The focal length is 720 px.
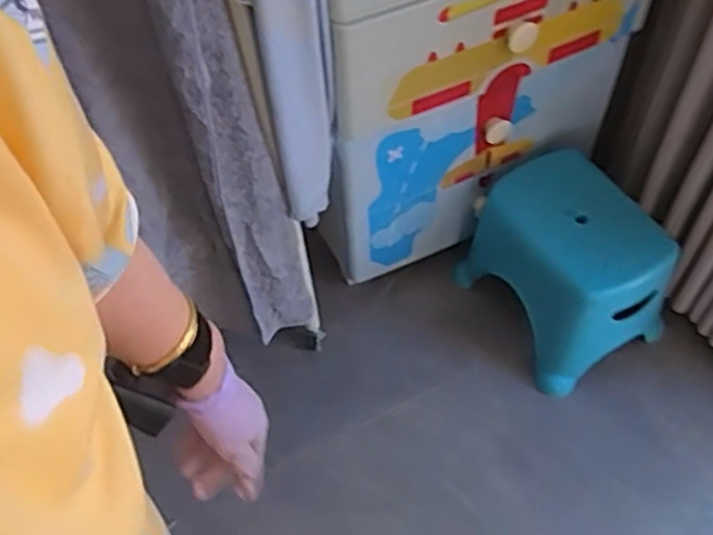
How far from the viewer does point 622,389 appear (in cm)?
147.4

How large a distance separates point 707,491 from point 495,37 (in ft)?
2.952

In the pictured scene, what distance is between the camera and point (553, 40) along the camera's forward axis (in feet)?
3.993

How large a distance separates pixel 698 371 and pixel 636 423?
0.172m

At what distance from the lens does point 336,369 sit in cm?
157.2

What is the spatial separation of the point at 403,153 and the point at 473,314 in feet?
1.479

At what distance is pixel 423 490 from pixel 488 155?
2.136ft

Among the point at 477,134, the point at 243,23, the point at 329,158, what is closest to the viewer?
the point at 243,23

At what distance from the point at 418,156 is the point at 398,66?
9.83 inches

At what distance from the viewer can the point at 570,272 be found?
129.3 cm

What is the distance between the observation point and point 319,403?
1.534 m

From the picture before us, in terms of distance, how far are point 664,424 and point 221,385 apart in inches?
43.78

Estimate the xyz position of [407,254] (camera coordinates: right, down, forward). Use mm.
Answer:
(110, -28, 1575)

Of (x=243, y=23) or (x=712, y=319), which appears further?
(x=712, y=319)

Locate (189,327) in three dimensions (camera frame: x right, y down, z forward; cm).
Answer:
(-12.1, 4.4, 52.5)

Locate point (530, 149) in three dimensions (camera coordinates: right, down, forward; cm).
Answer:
(35.6, -24.1, 147.8)

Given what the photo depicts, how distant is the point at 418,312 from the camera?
5.258 feet

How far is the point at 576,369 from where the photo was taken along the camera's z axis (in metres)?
1.390

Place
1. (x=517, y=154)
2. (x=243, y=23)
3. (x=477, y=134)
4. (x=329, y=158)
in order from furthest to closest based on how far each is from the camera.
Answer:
(x=517, y=154), (x=477, y=134), (x=329, y=158), (x=243, y=23)

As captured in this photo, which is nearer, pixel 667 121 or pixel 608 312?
pixel 608 312

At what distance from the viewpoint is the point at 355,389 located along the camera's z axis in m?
1.552

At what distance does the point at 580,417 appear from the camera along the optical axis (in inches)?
56.96

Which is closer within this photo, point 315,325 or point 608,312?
point 608,312
